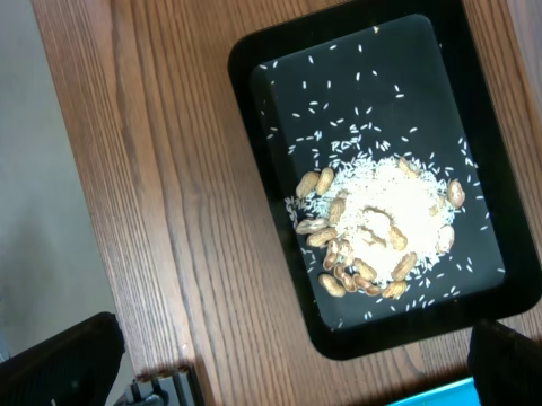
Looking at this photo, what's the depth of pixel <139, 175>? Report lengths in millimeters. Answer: Pixel <139, 175> appears at a camera distance of 348 mm.
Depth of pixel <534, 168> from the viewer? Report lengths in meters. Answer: Measured from the camera, pixel <534, 168> is 0.300 m away.
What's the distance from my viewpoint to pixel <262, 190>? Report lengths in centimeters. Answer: Measured from the camera, pixel <262, 190> is 33.3 cm away.
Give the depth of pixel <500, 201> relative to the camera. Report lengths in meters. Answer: The range from the camera to pixel <500, 201> is 0.290 m.
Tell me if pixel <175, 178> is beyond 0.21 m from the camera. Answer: Yes.
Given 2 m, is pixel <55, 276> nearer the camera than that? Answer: Yes.
